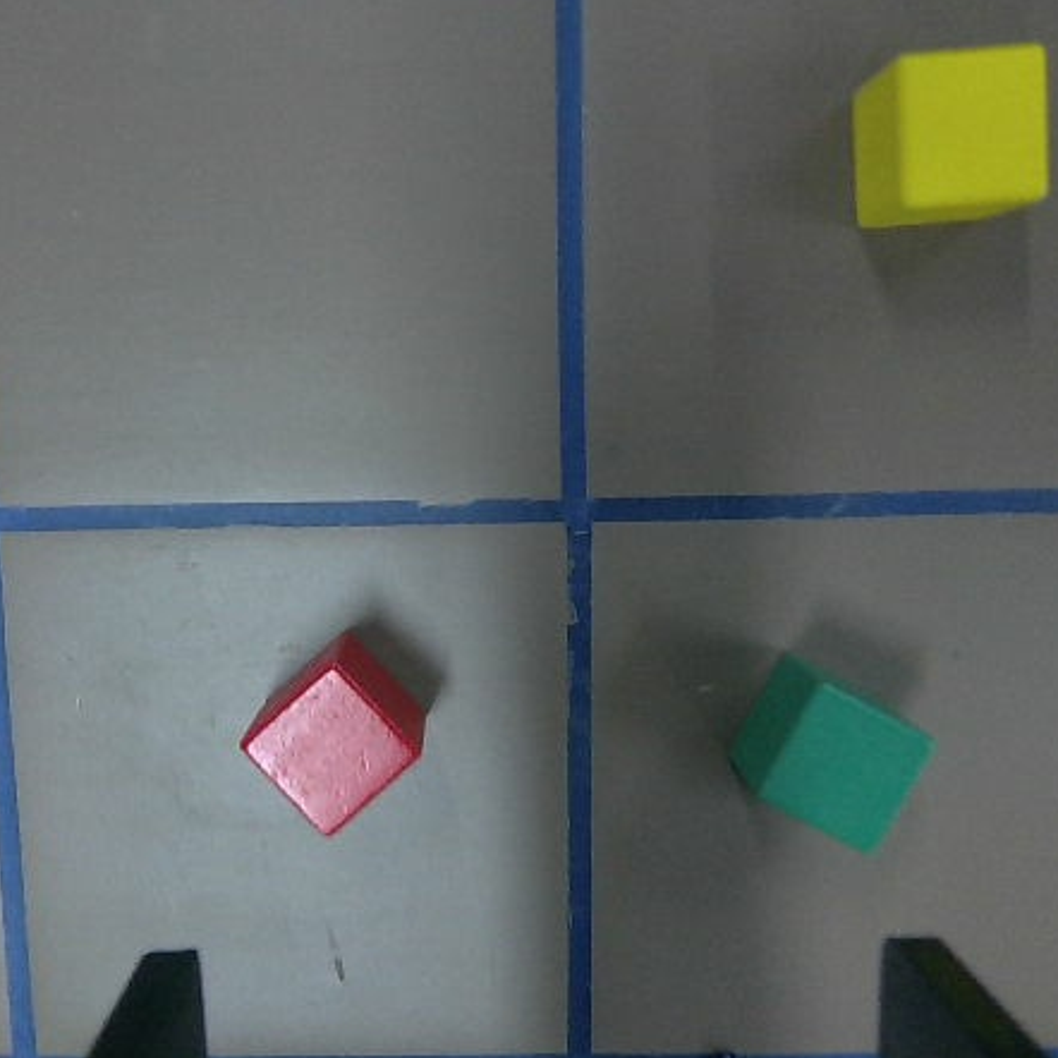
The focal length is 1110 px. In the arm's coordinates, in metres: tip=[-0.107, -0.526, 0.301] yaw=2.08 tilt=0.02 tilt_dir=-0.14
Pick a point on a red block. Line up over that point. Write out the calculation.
Red block: pixel (341, 731)
Where the gripper would land: (490, 619)
Offset right in the picture ~ -0.057 m
Offset up in the picture ~ -0.032 m
Picture right, in the arm's axes = (cos(yaw), sin(yaw)) = (cos(2.08), sin(2.08)) = (-0.487, 0.873)
Picture up, in the arm's axes = (-sin(yaw), cos(yaw)) = (-0.873, -0.487)
Move = offset right * picture right + offset up * picture up = -0.057 * (-0.487, 0.873) + (-0.032) * (-0.873, -0.487) = (0.056, -0.034) m
Goal = tip + move = (-0.107, -0.526) + (0.056, -0.034) = (-0.051, -0.560) m
Length of the move = sqrt(0.056**2 + (-0.034)**2) = 0.066 m
Already lined up (within 0.02 m)? 0.066 >= 0.02, so no
